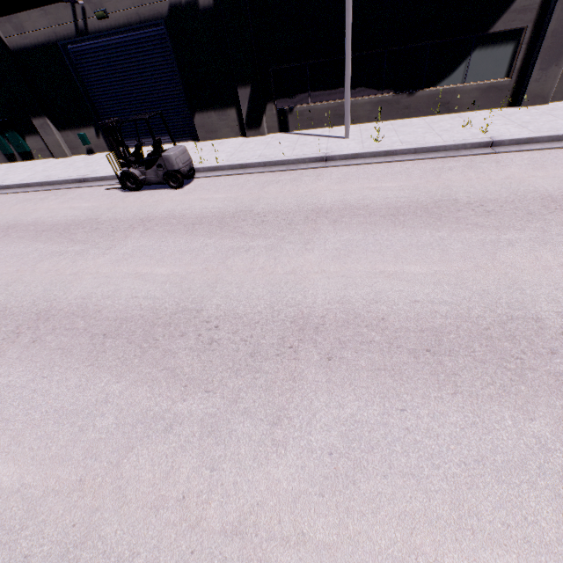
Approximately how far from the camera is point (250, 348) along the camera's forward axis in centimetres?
411

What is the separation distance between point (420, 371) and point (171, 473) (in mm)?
3085

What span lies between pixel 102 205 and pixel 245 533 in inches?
407

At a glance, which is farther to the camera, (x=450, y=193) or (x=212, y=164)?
(x=212, y=164)

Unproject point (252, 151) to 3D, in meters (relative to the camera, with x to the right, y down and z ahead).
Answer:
(-1.14, -5.16, 11.19)

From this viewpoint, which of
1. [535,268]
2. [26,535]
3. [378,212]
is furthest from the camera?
[378,212]

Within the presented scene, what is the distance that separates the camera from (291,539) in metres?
2.46

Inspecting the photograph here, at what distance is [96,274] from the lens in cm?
624

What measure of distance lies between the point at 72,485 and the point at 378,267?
16.9 ft

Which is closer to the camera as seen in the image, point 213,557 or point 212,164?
point 213,557

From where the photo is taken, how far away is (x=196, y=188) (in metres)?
9.59

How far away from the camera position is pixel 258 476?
2867mm

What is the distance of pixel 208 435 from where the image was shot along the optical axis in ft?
10.6

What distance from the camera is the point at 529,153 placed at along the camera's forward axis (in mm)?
8078

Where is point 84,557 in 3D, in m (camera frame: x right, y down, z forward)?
(-1.80, 2.51, 2.56)

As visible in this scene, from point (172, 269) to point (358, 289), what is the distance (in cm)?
383

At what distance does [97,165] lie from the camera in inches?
509

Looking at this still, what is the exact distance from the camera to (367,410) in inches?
127

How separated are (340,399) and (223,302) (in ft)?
8.48

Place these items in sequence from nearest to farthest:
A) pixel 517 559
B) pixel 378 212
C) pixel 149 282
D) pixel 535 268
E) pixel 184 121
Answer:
pixel 517 559 < pixel 535 268 < pixel 149 282 < pixel 378 212 < pixel 184 121

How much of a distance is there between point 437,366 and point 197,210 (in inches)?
280

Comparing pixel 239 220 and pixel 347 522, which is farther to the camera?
pixel 239 220

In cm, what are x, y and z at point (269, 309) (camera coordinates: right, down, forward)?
(-20, 46, 468)
